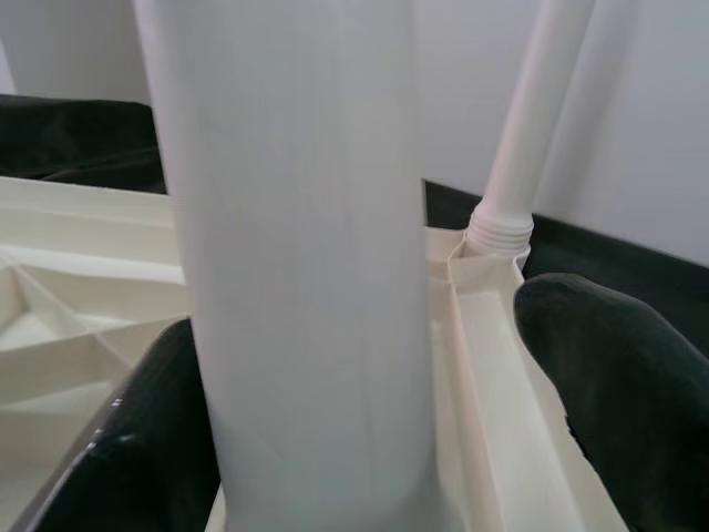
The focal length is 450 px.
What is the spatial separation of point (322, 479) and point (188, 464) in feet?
0.06

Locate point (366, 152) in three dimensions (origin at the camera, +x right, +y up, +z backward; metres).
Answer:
(0.001, 0.014, -0.060)

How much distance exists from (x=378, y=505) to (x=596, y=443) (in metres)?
0.04

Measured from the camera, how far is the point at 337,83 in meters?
0.06

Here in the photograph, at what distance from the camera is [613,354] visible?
0.221ft

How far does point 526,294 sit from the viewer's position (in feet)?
0.31

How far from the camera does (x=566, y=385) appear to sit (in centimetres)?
7.6

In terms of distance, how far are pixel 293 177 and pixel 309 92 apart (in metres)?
0.01

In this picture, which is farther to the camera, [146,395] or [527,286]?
[527,286]

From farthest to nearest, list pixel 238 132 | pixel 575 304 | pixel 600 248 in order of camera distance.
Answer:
pixel 600 248 → pixel 575 304 → pixel 238 132

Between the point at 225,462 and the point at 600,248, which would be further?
the point at 600,248

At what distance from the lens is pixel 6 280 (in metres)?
0.23

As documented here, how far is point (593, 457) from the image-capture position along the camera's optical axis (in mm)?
70

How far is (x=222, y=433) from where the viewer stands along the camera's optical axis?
6.7 centimetres

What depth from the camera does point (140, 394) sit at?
0.203 feet

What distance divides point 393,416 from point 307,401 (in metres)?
0.01

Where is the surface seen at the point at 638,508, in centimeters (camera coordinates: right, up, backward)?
(4.0, -3.5, -6.3)

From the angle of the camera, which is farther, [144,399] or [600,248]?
[600,248]

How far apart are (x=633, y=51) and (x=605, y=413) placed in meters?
0.38

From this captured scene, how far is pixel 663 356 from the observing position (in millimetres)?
63

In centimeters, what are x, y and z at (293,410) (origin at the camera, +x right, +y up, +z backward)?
(-0.9, -2.1, -6.2)

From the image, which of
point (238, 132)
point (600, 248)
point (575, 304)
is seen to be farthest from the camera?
point (600, 248)
